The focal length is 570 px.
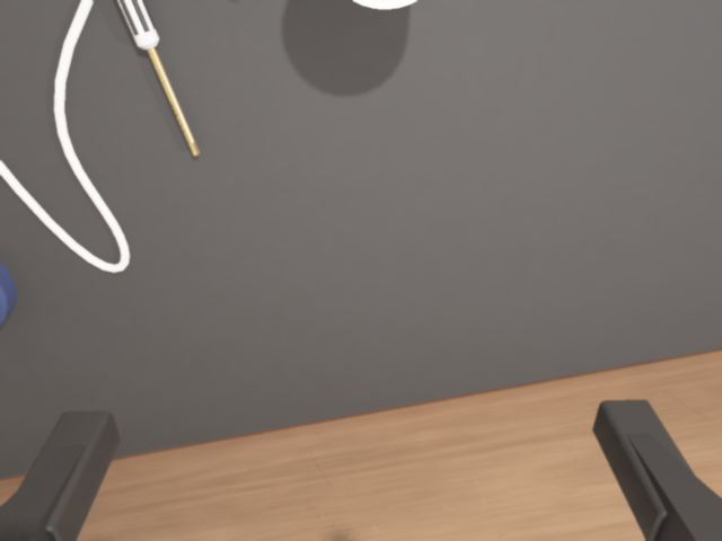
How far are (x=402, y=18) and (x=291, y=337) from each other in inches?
11.45

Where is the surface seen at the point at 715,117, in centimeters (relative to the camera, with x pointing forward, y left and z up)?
(42.9, -26.6, 11.5)

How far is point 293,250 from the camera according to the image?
484mm

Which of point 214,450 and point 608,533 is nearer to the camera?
point 608,533

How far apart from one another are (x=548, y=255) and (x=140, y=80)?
35.1 centimetres

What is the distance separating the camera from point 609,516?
1.531 ft

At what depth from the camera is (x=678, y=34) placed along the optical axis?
397 millimetres

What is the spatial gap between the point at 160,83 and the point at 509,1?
0.816ft

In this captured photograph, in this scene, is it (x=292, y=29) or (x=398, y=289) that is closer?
(x=292, y=29)

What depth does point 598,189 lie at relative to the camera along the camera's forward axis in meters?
0.459

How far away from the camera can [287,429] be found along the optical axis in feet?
2.071

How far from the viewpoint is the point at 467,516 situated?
0.496 meters

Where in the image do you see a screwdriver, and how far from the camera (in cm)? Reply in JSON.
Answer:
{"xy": [148, 42], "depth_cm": 38.0}

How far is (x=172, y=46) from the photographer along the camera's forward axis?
1.299ft

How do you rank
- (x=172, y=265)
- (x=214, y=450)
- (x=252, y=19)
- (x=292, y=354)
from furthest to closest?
1. (x=214, y=450)
2. (x=292, y=354)
3. (x=172, y=265)
4. (x=252, y=19)

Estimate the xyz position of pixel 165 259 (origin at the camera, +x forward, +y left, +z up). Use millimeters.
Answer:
(487, 167, 9)

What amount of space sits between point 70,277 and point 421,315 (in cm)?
31.0

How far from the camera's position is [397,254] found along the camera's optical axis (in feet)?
1.601
